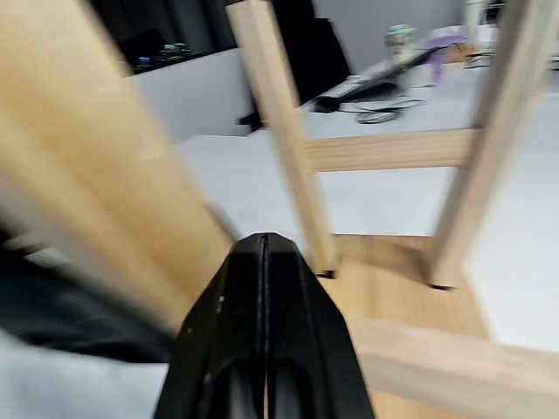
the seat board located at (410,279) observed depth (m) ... 0.247
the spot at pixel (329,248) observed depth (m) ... 0.260
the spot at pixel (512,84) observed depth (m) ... 0.137
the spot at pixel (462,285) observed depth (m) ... 0.233
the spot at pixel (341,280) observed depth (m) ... 0.261
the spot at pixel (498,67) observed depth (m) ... 0.143
